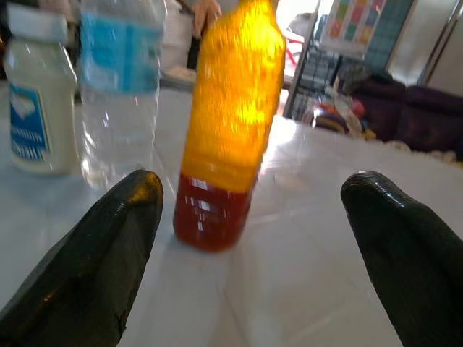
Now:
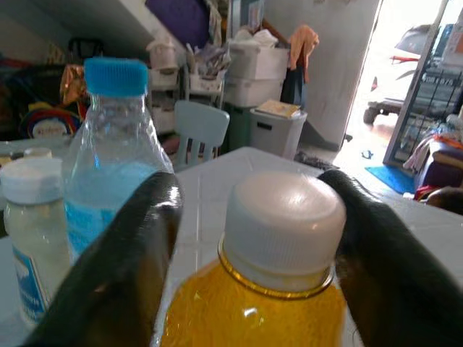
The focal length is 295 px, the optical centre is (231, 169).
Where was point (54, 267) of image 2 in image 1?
[59, 103]
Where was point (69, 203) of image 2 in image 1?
[96, 23]
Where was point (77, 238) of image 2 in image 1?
[103, 52]
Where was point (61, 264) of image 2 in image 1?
[64, 101]
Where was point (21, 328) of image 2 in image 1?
[14, 176]
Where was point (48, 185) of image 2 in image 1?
[54, 27]
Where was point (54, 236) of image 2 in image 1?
[60, 74]
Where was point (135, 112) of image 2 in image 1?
out of view
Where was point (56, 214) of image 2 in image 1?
[60, 55]
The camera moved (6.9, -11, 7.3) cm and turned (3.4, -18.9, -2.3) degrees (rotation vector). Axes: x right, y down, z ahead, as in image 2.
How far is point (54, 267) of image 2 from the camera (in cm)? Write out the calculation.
In image 1: (59, 103)
Lens distortion: small
With the camera's turn undone = (59, 103) rotated by (-3.4, 18.9, 2.3) degrees = (175, 124)
Shift in y = 124 - 267 = -143 px
Pixels from centre = 124 - 169 = -45 px
Depth = (focal length × move down - pixels from centre × move ahead) / shift = (295 × (-11) - (-45) × 7.3) / (-143) = (-3245 - (-328.5)) / (-143) = -2916.5 / (-143) = 20.4 cm
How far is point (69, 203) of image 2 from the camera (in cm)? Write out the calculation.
In image 1: (96, 23)
Lens distortion: small
With the camera's turn undone = (96, 23) rotated by (-3.4, 18.9, 2.3) degrees = (208, 52)
Shift in y = 52 - 203 = -151 px
Pixels from centre = 52 - 169 = -117 px
Depth = (focal length × move down - pixels from centre × move ahead) / shift = (295 × (-11) - (-117) × 7.3) / (-151) = (-3245 - (-854.1)) / (-151) = -2390.9 / (-151) = 15.8 cm
